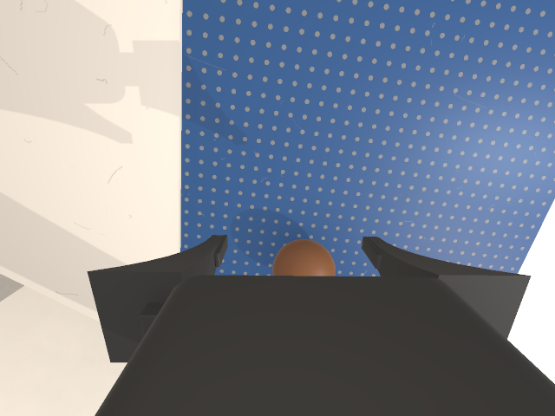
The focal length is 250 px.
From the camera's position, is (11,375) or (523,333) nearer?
(523,333)

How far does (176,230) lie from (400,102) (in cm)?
19.0

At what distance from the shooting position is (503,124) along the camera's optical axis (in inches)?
7.14

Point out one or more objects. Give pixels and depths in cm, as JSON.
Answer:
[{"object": "ball", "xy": [303, 260], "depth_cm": 16.9}]

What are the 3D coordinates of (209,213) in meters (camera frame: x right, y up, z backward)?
(-0.053, -0.004, -0.197)

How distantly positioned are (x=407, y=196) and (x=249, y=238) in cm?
12.8

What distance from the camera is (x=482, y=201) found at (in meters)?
0.200

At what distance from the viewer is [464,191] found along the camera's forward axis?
0.645 ft

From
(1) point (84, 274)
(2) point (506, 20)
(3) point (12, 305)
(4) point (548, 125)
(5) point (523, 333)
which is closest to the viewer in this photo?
(2) point (506, 20)

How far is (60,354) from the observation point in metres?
0.488

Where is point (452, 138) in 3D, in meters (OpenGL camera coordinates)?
(0.126, 0.050, -0.184)

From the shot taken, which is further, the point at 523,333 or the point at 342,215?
the point at 523,333

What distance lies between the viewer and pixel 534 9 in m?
0.159

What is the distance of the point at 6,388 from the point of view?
1.341ft

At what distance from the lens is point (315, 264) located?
0.552 feet

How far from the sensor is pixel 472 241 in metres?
0.211

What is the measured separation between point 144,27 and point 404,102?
17.5 cm

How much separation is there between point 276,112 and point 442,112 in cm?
11.6
